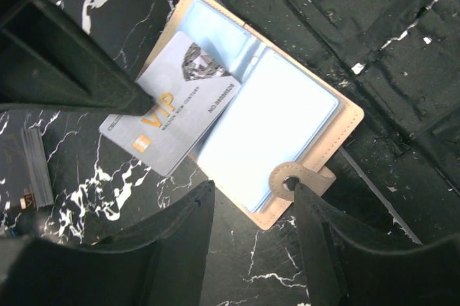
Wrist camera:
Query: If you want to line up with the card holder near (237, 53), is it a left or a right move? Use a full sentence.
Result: Relative to my fingers, the card holder near (237, 53) is on my left.
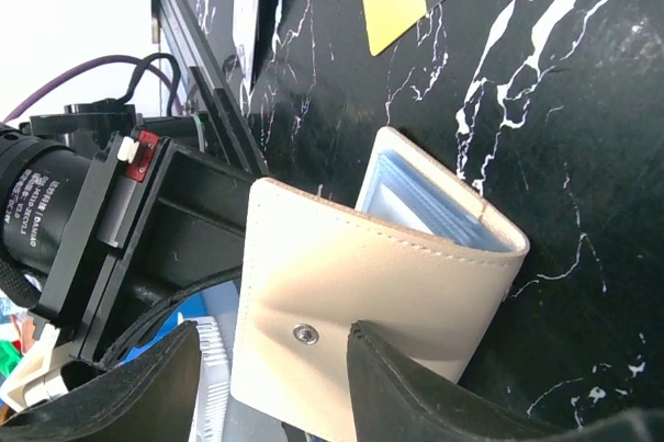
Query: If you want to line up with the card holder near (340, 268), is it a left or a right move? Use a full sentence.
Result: Relative to my fingers, the card holder near (340, 268) is on my right.
